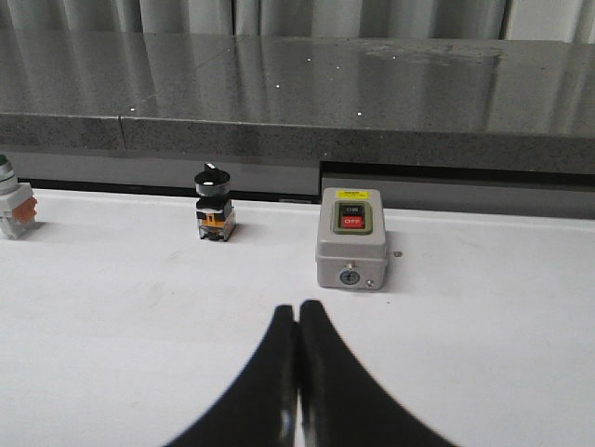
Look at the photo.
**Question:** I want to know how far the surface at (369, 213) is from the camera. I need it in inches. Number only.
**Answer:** 15.6

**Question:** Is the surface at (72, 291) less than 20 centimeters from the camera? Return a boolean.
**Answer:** false

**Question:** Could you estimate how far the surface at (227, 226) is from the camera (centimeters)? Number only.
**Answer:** 44.7

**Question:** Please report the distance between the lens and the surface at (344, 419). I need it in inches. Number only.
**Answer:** 2.6

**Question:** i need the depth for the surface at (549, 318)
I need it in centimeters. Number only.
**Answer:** 35.3

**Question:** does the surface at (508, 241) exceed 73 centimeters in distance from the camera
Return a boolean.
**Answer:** false

